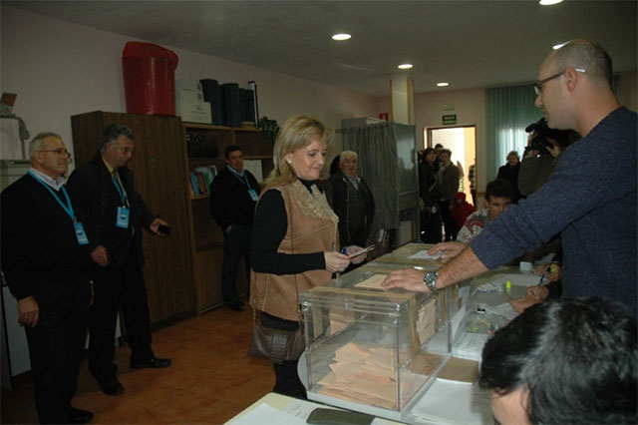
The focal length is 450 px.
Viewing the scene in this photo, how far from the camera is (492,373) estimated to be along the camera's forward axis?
2.16ft

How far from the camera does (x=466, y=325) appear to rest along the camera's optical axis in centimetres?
173

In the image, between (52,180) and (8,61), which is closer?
(52,180)

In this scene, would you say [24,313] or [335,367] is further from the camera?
[24,313]

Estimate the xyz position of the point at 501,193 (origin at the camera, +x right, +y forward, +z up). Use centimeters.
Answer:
(119, 294, 13)

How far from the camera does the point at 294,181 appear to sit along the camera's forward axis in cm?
187

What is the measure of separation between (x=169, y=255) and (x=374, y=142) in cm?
368

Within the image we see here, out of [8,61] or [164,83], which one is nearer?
[8,61]

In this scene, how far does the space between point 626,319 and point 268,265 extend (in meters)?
1.29

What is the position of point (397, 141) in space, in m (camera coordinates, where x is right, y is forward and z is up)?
(1.15, 6.62, 1.05)

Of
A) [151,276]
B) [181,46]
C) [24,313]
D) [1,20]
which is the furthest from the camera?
[181,46]

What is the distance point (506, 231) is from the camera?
125 centimetres

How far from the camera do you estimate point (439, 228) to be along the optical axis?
23.2 feet

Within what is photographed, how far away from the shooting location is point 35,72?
3600 mm

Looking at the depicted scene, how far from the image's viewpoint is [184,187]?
4.43 metres

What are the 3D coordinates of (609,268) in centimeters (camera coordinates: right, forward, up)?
(76, 119, -15)

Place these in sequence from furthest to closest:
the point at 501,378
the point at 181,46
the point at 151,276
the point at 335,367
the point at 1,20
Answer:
1. the point at 181,46
2. the point at 151,276
3. the point at 1,20
4. the point at 335,367
5. the point at 501,378

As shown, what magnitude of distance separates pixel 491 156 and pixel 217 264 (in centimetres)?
646

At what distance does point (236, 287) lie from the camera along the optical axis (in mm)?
4922

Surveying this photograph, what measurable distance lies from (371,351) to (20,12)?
3829mm

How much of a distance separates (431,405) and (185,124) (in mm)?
3873

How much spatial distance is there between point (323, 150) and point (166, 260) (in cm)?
283

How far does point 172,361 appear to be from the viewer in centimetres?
353
